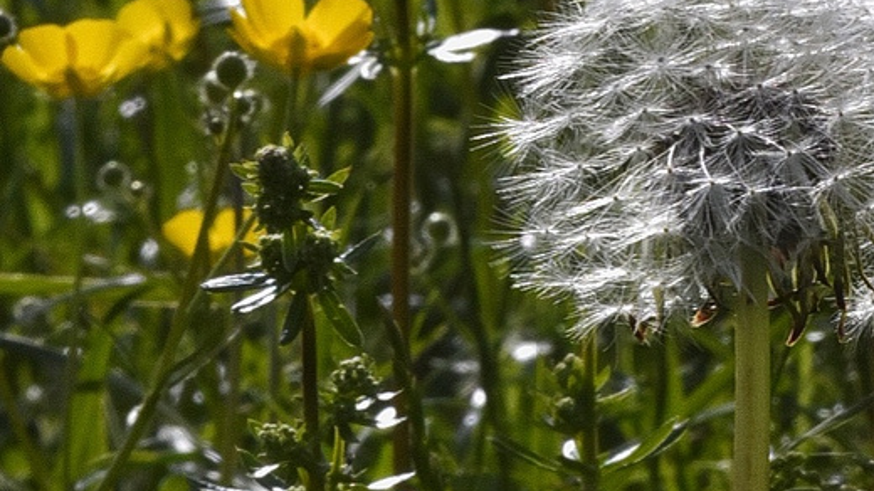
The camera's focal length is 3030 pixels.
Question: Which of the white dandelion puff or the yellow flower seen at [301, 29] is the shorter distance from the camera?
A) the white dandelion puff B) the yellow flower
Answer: A)

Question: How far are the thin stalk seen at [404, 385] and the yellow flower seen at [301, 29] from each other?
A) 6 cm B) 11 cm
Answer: A)

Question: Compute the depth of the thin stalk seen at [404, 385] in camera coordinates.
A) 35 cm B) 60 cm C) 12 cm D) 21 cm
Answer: A)

